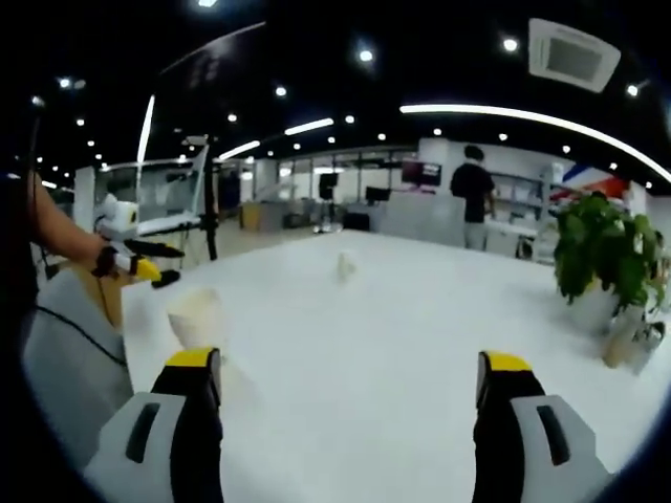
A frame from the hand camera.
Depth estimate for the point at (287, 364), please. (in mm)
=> 269 millimetres.
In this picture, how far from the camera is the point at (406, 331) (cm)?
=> I'd estimate 35.4 centimetres.
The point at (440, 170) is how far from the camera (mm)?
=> It's 2851 millimetres away.
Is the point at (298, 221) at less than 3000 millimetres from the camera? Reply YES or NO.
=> NO
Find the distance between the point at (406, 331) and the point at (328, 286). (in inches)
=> Estimated: 9.3 inches.
